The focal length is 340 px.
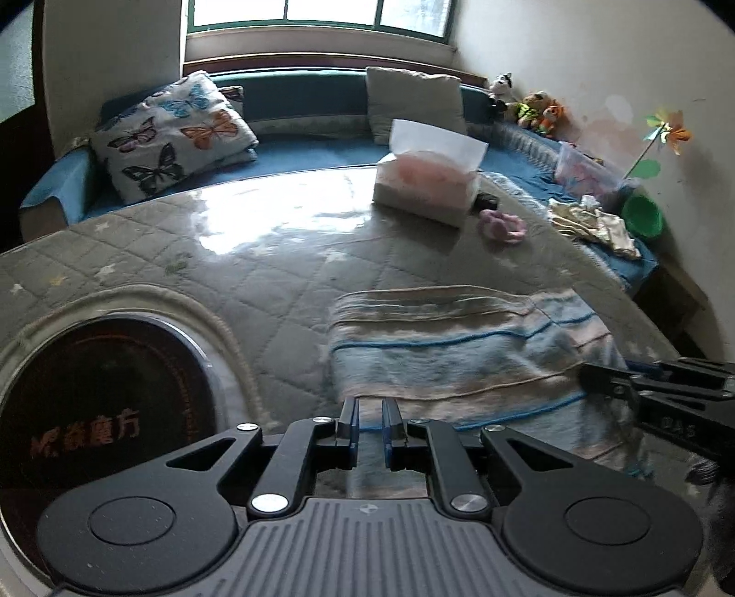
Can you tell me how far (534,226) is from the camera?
45.5 centimetres

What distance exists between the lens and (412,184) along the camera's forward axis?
15.25 inches

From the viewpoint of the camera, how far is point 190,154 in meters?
1.07

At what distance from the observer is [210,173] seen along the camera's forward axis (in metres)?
1.17

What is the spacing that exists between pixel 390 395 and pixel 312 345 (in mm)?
84

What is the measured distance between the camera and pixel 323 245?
342 millimetres

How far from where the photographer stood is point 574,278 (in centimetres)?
37.6

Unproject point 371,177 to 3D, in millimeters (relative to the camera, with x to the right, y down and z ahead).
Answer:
(1, -213, 477)

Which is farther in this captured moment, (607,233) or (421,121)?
(421,121)

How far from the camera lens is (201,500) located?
0.202 feet

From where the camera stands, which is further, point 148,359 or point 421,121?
point 421,121

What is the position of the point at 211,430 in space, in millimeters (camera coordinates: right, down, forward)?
(-103, 71, 197)

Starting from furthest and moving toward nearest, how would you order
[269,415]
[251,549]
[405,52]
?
[405,52] > [269,415] > [251,549]

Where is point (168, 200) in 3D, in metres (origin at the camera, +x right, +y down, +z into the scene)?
(-0.275, -0.164, 0.384)

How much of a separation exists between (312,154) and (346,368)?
1.45 m

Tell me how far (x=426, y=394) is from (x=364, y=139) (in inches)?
69.33

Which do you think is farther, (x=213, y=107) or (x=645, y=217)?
(x=645, y=217)

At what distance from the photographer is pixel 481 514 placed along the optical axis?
59 mm

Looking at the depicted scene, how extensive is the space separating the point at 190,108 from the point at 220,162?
290mm

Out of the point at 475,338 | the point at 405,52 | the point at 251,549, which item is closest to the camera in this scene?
the point at 251,549

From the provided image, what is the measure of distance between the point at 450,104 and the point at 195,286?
1.90m

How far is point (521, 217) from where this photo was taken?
0.47 m

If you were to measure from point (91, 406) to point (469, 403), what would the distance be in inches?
10.57
